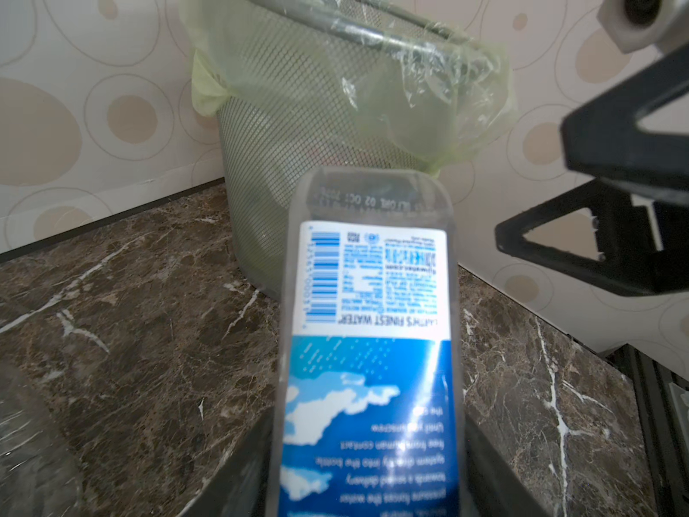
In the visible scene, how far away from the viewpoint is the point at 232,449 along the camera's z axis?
258mm

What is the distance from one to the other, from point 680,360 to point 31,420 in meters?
0.811

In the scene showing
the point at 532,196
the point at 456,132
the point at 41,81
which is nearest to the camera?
the point at 456,132

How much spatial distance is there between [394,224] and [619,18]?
0.166 meters

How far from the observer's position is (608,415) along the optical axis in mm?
361

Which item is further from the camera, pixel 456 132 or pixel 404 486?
pixel 456 132

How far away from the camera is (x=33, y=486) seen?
21.8 centimetres

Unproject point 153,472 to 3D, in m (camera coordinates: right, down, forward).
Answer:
(-0.149, 0.157, 0.238)

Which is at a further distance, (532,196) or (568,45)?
(532,196)

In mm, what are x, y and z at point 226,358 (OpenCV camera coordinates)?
(-121, 97, 310)

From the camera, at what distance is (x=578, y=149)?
0.236 feet

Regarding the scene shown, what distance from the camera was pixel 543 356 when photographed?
405mm

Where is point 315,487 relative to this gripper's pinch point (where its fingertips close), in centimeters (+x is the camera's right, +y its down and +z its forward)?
(-1.2, -0.5, -3.1)

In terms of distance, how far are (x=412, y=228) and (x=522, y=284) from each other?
554 mm

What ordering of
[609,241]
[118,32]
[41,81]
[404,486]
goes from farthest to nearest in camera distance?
[118,32], [41,81], [609,241], [404,486]

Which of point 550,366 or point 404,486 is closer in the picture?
point 404,486

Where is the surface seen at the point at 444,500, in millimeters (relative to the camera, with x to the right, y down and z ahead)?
(23, 51, 64)

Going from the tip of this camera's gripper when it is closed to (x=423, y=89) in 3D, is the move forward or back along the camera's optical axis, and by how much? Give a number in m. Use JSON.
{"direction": "forward", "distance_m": 0.084}

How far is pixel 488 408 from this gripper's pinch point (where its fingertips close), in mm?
312

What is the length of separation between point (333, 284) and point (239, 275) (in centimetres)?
34.0

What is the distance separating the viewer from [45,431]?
0.242 m

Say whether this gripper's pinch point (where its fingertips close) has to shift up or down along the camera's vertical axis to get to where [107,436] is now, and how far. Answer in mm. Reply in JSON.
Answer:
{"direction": "down", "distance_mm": 84}

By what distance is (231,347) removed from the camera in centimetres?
31.9

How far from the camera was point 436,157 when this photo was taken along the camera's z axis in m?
0.215

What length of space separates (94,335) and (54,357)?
0.030 meters

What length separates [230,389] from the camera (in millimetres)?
290

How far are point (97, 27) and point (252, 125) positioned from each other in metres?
0.253
